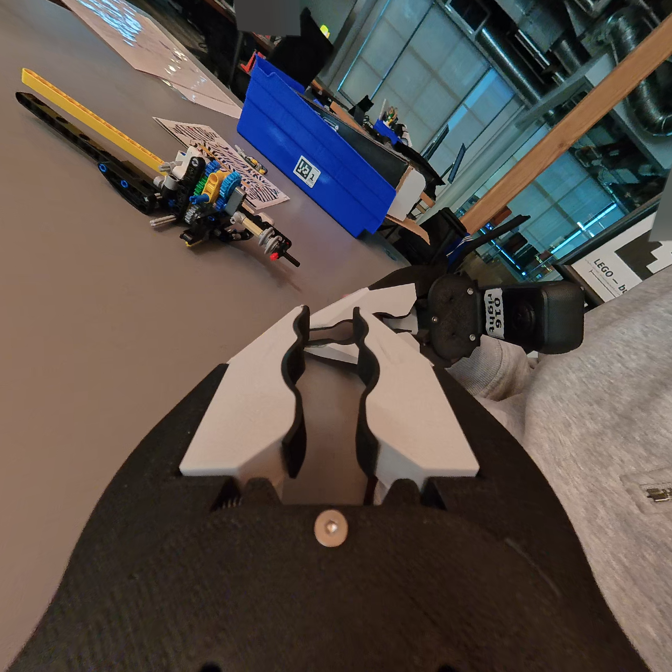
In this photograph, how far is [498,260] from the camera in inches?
193.07

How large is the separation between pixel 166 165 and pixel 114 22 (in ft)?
1.483

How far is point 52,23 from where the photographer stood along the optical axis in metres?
0.305

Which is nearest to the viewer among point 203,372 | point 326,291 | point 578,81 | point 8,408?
point 8,408

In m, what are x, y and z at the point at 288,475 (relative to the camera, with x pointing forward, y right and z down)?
(0.150, -0.025, 0.074)

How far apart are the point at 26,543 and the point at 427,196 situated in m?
1.753

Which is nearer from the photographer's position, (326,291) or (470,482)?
(470,482)

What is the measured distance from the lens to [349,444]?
201 mm

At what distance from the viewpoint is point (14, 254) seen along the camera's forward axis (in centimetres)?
14.0

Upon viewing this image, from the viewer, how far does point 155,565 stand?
0.045 m

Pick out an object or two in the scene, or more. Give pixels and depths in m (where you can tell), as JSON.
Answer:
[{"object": "blue bin", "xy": [316, 156], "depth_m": 0.452}, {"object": "striped sticker sheet", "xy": [232, 170]}, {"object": "black beam", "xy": [72, 134], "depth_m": 0.202}, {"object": "part-built lego model", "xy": [218, 203], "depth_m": 0.219}, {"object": "long yellow beam", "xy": [87, 116], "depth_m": 0.205}]

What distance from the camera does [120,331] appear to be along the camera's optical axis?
0.150 metres

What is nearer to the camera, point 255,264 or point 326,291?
point 255,264

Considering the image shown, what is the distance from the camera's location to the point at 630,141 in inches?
136.48

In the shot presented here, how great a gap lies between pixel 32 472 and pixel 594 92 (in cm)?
325.2

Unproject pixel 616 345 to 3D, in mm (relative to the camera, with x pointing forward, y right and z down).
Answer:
(223, 222, 8)

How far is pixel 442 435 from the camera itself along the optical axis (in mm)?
71

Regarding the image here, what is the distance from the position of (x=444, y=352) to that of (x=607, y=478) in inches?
4.84
